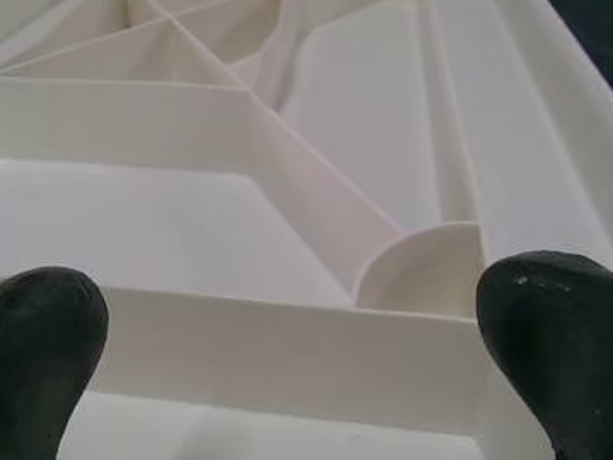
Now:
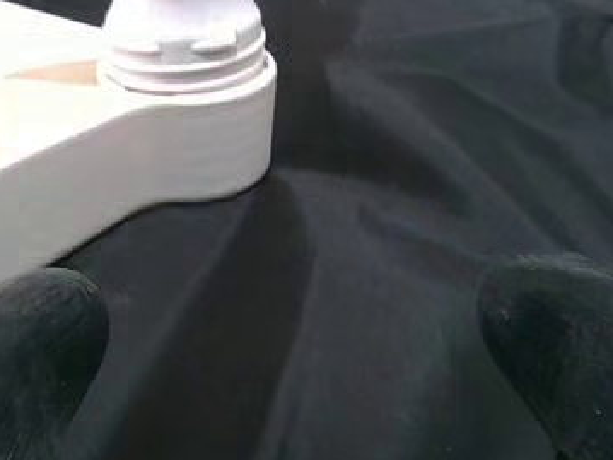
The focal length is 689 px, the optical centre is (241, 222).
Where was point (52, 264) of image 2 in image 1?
hidden
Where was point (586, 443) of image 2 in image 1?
on the gripper
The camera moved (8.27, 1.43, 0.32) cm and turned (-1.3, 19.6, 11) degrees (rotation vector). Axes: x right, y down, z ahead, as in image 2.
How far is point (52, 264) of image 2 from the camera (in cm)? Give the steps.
In image 1: hidden, so can't triangulate
Estimated depth ≈ 19.4 cm
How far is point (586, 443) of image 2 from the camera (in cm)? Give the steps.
In image 1: it moves with the camera, so can't triangulate
Estimated depth ≈ 7.7 cm
